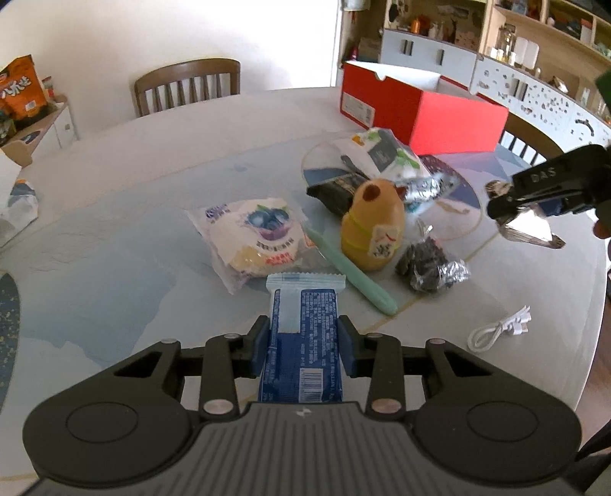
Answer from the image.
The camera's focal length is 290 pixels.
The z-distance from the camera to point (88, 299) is 7.3 inches.
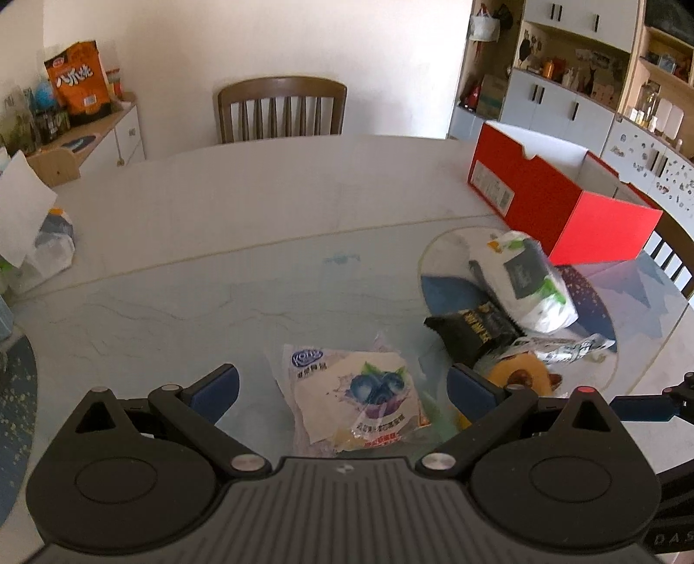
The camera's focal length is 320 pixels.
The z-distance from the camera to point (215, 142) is 39.7 inches.
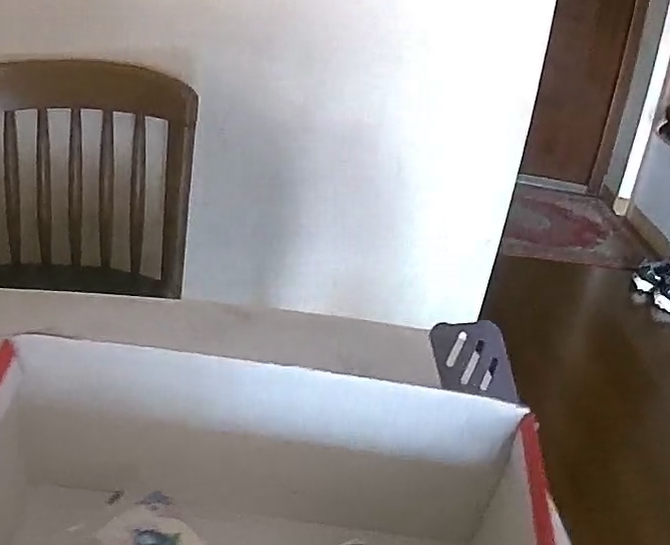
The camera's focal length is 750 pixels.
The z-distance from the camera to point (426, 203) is 51.1 inches.
